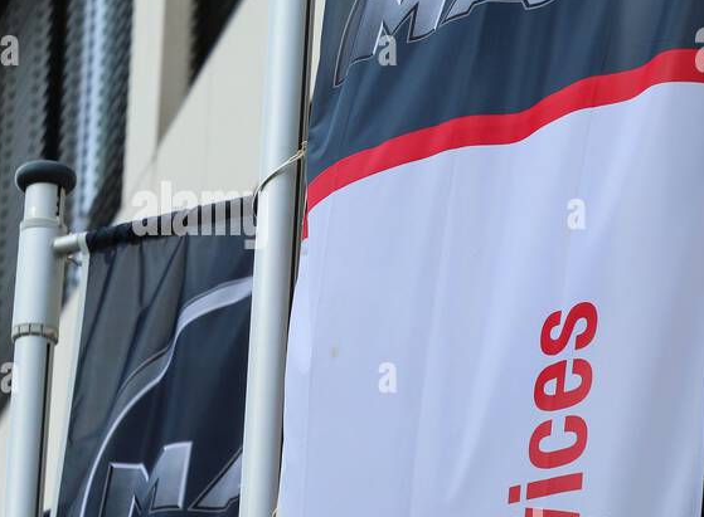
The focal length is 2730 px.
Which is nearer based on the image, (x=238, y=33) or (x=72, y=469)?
(x=72, y=469)

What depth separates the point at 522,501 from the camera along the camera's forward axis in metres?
7.97

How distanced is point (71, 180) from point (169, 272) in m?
2.72

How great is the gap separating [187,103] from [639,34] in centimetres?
1238

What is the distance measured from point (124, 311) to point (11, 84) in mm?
14485

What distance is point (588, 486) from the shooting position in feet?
25.5

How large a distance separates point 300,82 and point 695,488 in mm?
3134

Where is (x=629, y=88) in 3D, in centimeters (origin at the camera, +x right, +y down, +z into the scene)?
(83, -51, 826)

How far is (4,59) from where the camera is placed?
2651 centimetres

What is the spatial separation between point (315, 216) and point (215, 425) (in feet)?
7.05

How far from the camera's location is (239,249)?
11.4 m

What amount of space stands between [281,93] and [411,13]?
1.13 metres

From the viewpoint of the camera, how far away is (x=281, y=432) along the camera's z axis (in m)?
9.70

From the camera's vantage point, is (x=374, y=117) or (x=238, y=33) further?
(x=238, y=33)

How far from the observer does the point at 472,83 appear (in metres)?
8.84

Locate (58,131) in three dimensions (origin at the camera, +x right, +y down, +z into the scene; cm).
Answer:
(-265, -115, 2462)

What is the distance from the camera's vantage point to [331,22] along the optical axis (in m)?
9.64

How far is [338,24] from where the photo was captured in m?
9.60

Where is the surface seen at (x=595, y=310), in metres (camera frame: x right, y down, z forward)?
(0.71, 0.15, 8.03)

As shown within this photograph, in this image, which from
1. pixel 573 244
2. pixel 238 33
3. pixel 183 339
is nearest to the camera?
pixel 573 244

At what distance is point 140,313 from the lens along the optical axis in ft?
38.7

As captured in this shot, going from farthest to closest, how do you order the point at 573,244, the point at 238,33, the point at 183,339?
the point at 238,33
the point at 183,339
the point at 573,244
